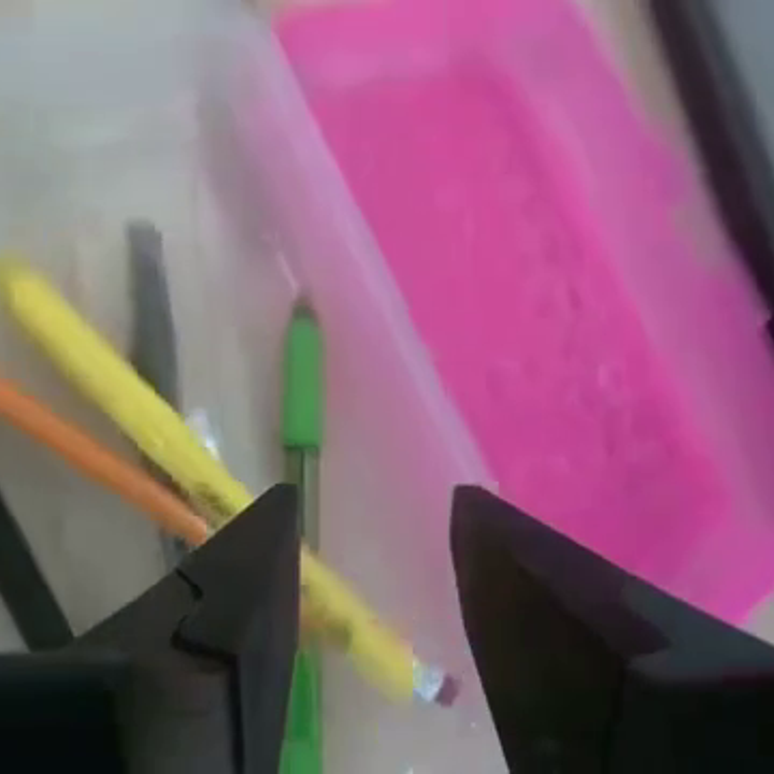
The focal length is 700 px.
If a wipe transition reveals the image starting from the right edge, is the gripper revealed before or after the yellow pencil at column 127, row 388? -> Before
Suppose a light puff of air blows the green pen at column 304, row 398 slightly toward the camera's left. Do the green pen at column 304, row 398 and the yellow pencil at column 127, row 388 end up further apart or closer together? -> Closer together
